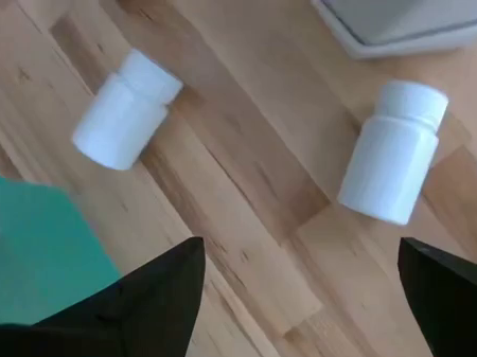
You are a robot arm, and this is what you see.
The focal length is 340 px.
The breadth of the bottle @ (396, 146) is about 3.8 cm.
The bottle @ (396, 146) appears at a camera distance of 17.4 cm.
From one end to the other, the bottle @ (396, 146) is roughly 7.0 cm.
